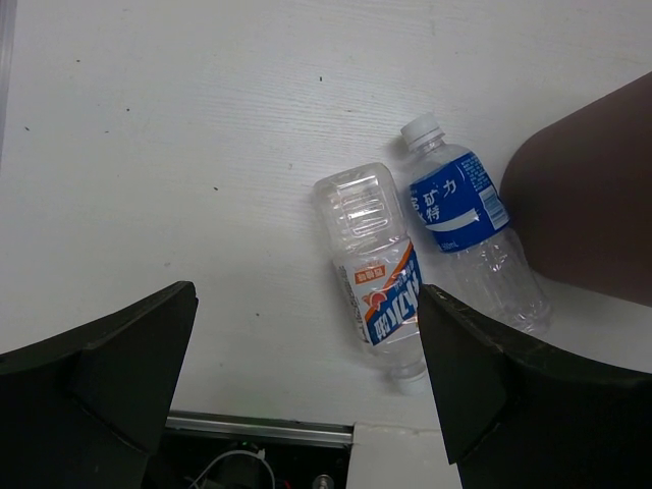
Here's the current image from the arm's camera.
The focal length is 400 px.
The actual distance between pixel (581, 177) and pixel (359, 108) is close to 7.5 inches.
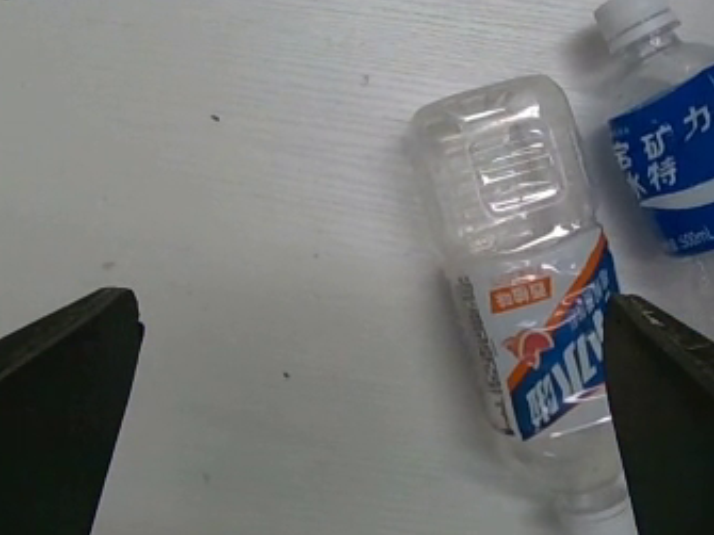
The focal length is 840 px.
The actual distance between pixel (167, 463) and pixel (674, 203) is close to 9.8 inches.
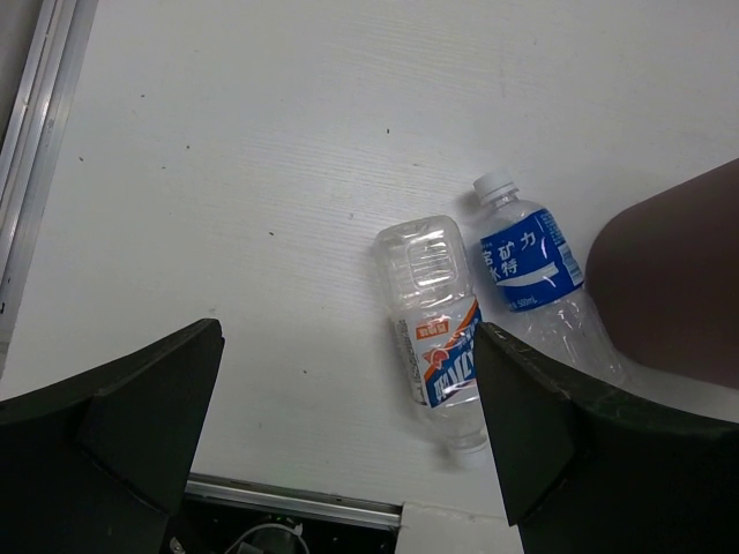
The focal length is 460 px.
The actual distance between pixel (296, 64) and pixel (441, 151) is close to 6.0 inches.
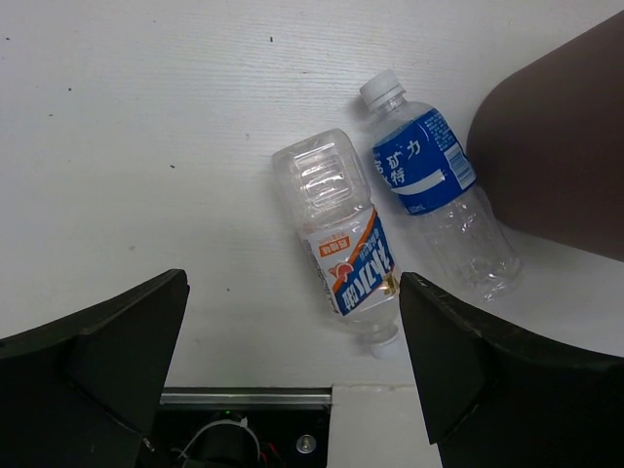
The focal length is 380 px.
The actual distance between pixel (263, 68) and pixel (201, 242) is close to 6.4 inches.
